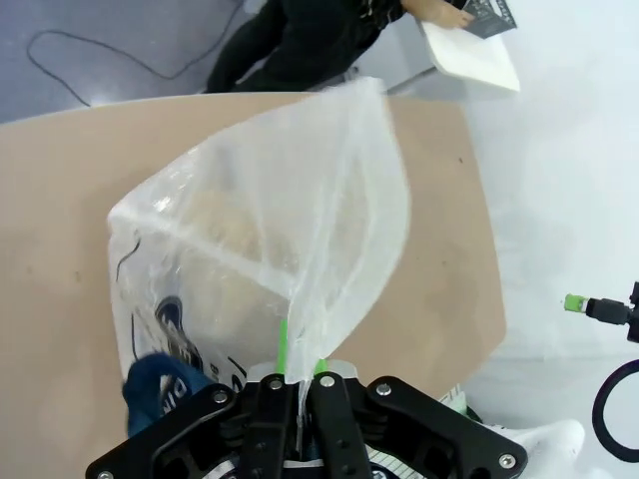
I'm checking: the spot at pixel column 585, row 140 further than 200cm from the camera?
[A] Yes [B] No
B
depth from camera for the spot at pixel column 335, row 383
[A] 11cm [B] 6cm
A
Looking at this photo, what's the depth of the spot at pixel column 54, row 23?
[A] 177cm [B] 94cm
B
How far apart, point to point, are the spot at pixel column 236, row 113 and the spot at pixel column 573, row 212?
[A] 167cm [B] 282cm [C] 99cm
C
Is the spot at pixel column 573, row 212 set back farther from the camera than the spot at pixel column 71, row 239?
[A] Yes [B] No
A
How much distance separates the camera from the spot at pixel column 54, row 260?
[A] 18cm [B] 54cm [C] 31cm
C
